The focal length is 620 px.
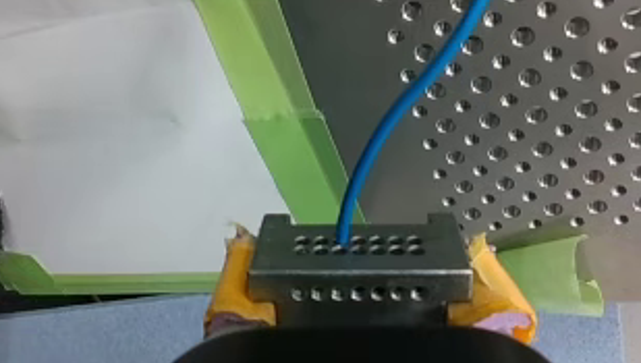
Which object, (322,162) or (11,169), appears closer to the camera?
(322,162)

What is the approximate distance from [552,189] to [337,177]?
109 mm

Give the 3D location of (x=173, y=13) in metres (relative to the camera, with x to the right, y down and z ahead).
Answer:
(-0.067, -0.076, 0.285)

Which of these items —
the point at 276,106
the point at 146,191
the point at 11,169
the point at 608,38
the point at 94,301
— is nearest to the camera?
the point at 608,38

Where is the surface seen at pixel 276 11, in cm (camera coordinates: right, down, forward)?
(-1.9, -7.3, 26.8)

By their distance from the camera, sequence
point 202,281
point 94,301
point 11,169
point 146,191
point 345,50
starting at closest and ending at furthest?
point 345,50
point 146,191
point 11,169
point 202,281
point 94,301

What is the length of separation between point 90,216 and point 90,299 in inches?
4.29

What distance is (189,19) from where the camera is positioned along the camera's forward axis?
0.28m

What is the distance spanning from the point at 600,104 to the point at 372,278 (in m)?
0.19

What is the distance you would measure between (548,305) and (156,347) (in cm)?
30.1

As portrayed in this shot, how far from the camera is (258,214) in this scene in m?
0.38

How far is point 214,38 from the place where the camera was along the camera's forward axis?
0.944ft

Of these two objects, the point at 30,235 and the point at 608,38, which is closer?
the point at 608,38

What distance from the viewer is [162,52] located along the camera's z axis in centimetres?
30.4

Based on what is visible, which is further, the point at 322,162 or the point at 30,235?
the point at 30,235

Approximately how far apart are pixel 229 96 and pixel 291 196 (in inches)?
2.80

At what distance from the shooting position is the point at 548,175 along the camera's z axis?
0.977 feet

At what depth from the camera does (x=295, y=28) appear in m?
0.27

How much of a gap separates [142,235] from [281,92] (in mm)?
182

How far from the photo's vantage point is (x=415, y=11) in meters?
0.25

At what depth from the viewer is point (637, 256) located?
1.041 ft

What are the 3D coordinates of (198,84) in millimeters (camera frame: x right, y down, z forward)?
(-61, -48, 312)

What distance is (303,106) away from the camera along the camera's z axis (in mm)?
303
